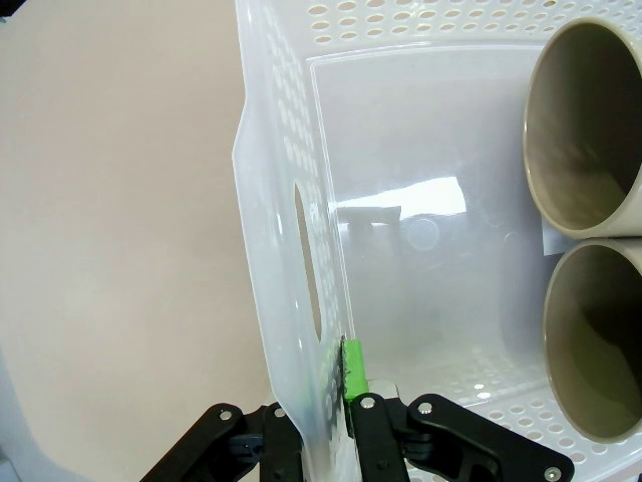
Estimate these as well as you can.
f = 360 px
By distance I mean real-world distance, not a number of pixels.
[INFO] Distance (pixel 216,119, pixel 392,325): 6.6 in
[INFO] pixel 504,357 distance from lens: 7.6 in
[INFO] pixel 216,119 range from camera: 8.5 in
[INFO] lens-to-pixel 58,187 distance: 10.0 in
